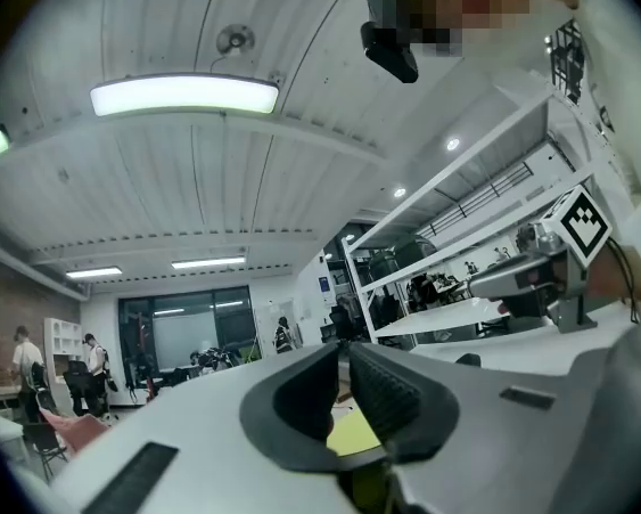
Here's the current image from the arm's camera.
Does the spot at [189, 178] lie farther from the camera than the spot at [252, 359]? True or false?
false

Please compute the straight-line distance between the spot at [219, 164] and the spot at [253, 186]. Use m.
0.50m

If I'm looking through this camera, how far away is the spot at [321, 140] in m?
1.39m

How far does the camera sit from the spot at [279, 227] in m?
3.00m

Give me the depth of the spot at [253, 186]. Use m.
1.98m

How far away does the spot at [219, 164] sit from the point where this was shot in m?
1.55m

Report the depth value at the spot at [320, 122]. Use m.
1.40m

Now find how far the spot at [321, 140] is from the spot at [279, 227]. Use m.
1.84m

